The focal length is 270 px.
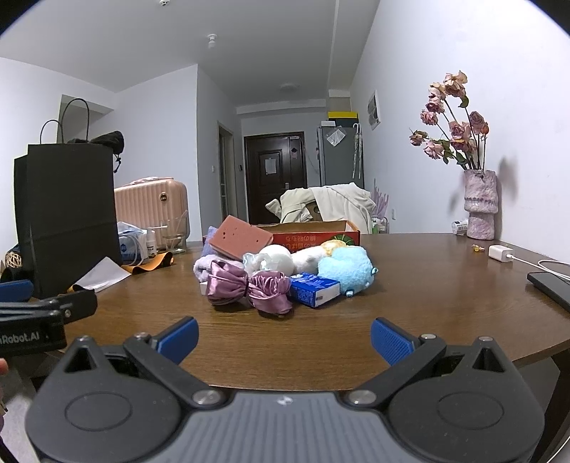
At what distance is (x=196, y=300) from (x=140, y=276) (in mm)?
236

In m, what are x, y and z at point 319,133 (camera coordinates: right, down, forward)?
(0.422, -1.591, 3.129)

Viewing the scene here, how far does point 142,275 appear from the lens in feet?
1.773

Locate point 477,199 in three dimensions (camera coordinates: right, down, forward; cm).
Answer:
(63.5, -19.0, 69.6)

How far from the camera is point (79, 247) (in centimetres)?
45.7

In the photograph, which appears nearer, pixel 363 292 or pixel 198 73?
pixel 363 292

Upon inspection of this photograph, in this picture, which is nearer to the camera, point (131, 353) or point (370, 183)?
point (131, 353)

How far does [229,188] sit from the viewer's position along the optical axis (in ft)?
14.040

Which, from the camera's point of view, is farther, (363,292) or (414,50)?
(414,50)

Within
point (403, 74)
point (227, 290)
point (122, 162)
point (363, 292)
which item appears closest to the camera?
point (227, 290)

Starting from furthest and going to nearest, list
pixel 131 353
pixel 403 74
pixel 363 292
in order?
pixel 403 74
pixel 363 292
pixel 131 353

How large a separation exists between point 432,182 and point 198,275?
1330 mm

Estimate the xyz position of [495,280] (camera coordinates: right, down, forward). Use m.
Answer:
(0.375, 0.041, 0.366)

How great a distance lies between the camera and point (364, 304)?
339mm

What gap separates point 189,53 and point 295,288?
326.7 centimetres

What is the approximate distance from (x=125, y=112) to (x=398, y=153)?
3.402m

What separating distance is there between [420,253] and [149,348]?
640 millimetres

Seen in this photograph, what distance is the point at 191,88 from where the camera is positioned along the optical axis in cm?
262.6

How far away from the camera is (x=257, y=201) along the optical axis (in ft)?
16.622

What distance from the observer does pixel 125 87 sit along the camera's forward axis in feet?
8.605

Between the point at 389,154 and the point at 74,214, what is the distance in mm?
2197

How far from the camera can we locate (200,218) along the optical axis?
303.0cm

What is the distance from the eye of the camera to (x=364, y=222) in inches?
53.37
